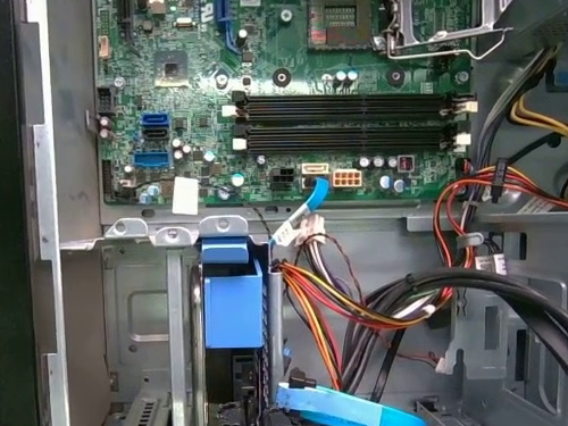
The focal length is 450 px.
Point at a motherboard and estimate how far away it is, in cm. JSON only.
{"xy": [248, 90], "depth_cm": 29.6}
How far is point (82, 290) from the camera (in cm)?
26.2
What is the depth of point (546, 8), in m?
0.242
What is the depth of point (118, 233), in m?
0.158
